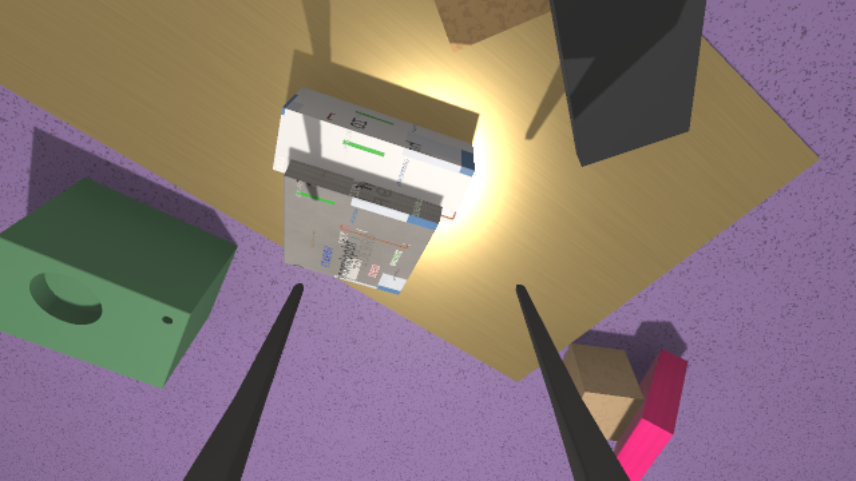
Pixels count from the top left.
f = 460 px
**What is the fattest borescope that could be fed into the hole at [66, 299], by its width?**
3.6 cm

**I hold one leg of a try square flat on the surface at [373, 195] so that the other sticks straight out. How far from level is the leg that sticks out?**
26°

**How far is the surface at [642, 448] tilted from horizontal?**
30°

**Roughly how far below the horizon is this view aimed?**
56°

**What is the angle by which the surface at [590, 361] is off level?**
90°

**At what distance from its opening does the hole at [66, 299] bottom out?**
1.1 cm

